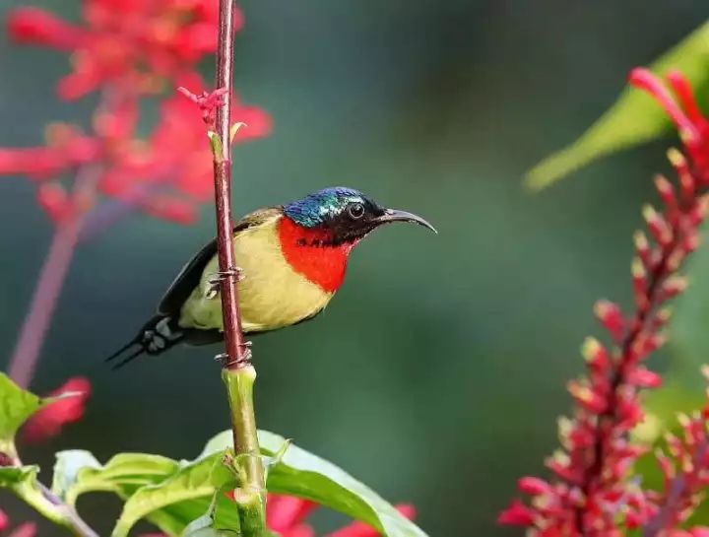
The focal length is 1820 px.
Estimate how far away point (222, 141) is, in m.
0.411
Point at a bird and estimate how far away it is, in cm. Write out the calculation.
Position in the image: (266, 272)
Edge pixels: (106, 361), (411, 213)
Apparent span = √((411 - 106)² + (361 - 213)²) = 339 px
True span ≈ 9.2 cm
Depth = focal length · true span / apparent span = 1820 · 9.2 / 339 = 49.4 cm
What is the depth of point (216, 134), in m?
0.410
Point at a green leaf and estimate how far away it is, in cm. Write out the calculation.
Position in the image: (108, 474)
Edge pixels: (53, 479), (178, 468)
Apparent span = √((178 - 53)² + (479 - 468)²) = 125 px
True span ≈ 3.5 cm
Depth = focal length · true span / apparent span = 1820 · 3.5 / 125 = 51.0 cm
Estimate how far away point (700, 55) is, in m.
0.580
